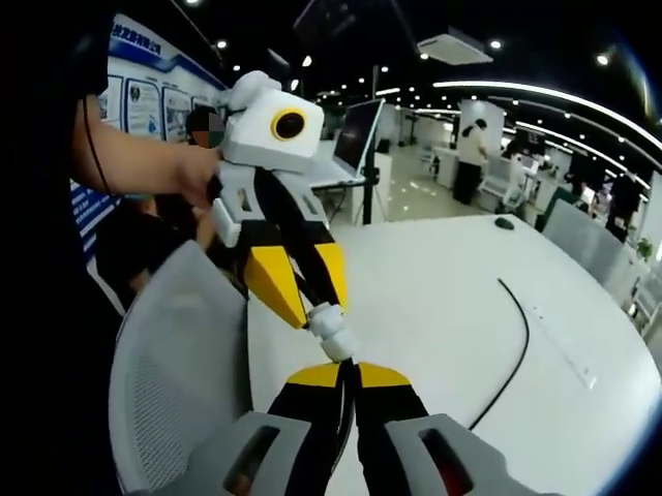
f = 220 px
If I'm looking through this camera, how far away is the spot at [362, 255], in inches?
About 21.3 in.

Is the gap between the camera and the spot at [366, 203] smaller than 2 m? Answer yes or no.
Yes

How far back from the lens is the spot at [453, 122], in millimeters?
The camera is 4379 mm from the spot at [453, 122].

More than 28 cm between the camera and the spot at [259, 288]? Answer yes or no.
No

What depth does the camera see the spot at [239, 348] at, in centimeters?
It's roughly 31.9 cm from the lens.

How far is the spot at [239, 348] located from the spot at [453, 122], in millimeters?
Roughly 6291 mm.

